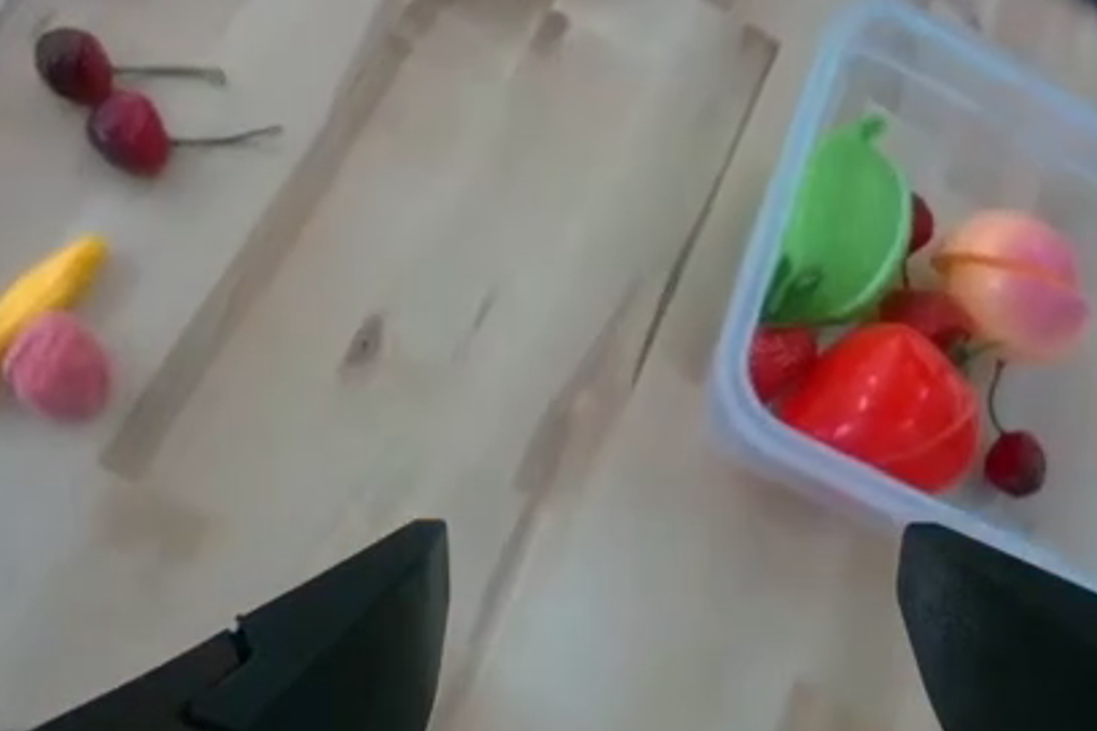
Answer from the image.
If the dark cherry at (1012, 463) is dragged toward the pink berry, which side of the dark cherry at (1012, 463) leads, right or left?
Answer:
left
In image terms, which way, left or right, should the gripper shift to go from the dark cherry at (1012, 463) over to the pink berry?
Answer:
left
